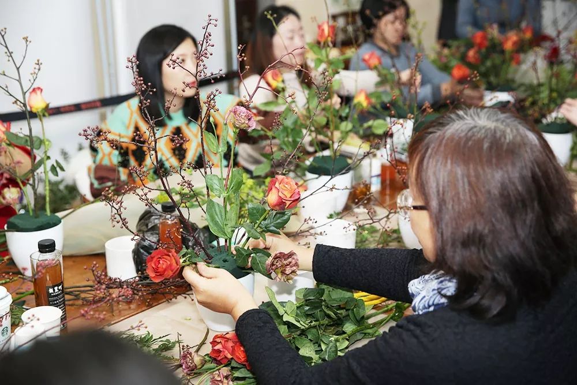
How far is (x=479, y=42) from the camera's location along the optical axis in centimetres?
305

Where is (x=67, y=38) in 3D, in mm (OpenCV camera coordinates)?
(-1141, -791, 3279)

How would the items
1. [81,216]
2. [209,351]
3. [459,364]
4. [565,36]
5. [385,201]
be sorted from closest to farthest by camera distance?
[459,364] < [209,351] < [81,216] < [385,201] < [565,36]

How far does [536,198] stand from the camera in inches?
35.0

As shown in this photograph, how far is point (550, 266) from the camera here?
0.91 meters

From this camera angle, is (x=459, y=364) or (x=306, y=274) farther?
(x=306, y=274)

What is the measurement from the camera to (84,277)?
1513 mm

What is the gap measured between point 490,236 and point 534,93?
2.19 meters

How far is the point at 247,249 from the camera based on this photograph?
122cm

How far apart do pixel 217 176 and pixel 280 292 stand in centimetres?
30

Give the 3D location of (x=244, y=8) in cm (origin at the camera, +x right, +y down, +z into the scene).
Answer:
(-31, -131, 453)

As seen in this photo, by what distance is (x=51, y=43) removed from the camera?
3211 mm

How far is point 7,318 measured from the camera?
116 cm

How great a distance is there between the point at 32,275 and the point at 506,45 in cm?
241

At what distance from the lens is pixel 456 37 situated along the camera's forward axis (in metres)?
5.07

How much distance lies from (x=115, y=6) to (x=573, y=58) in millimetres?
2263

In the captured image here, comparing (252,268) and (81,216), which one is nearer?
(252,268)

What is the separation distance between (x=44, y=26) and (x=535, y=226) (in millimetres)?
2895

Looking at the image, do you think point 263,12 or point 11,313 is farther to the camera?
point 263,12

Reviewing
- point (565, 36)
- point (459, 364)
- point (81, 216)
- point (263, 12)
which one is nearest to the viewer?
point (459, 364)

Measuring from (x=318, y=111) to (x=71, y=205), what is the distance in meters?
1.01

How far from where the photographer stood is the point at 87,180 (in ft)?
7.61

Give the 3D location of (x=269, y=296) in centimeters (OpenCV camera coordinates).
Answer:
(-4, 21, 125)
